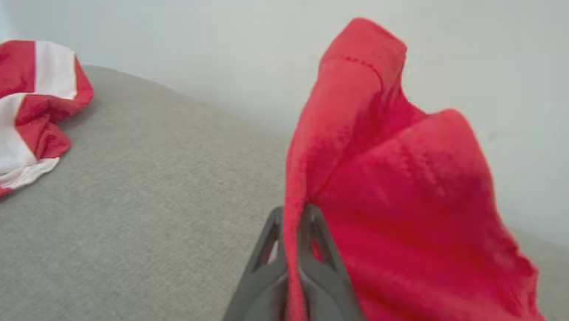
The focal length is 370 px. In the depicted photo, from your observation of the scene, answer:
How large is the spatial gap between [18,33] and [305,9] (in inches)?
31.14

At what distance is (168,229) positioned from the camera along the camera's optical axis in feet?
0.753

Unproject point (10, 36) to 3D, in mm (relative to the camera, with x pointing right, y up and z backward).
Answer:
(-660, 295, -940)

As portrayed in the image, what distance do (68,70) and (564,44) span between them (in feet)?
1.554

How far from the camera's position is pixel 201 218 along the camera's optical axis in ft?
0.785

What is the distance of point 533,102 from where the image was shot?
1.189ft

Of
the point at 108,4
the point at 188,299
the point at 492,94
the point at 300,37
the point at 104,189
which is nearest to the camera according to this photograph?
the point at 188,299

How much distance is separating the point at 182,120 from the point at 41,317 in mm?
219

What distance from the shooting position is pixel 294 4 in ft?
1.558

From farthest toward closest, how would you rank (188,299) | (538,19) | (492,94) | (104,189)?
(492,94) > (538,19) > (104,189) > (188,299)

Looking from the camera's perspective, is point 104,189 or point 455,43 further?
point 455,43

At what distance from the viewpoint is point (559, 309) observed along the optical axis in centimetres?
18.2

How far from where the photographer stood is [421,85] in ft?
1.389

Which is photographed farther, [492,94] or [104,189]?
[492,94]

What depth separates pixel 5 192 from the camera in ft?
0.839

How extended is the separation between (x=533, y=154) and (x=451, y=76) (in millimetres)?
123

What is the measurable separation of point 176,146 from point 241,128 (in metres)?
0.066

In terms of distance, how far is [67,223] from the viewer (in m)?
0.236

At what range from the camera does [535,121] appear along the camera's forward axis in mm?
367

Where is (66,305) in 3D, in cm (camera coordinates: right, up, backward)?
(-11.3, -7.5, -18.5)

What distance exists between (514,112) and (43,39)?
93.2 cm

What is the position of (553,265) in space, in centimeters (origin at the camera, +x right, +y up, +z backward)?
(17.1, -6.6, -21.2)
